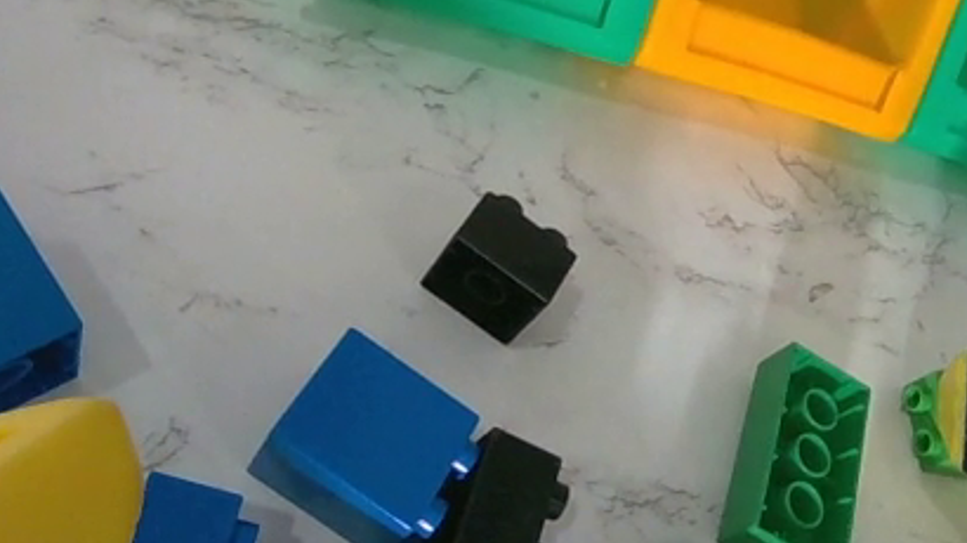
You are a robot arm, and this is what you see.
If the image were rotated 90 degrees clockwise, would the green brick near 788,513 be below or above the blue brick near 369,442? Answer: below
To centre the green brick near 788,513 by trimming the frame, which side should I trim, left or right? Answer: left
